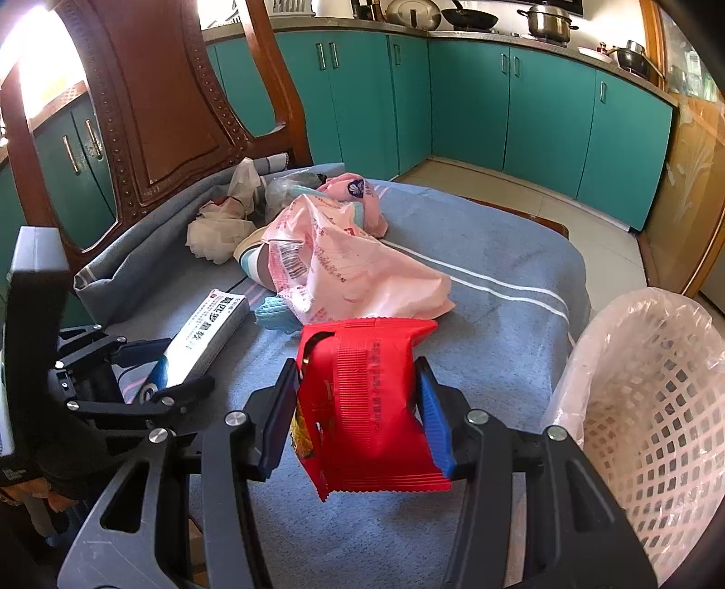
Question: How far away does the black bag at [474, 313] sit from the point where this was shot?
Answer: no black bag in view

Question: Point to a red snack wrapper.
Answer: [366, 398]

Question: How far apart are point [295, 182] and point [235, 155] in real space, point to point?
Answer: approximately 119 mm

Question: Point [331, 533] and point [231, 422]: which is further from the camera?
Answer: point [331, 533]

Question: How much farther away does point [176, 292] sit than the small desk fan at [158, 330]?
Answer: can't see any small desk fan

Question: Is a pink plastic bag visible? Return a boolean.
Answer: true

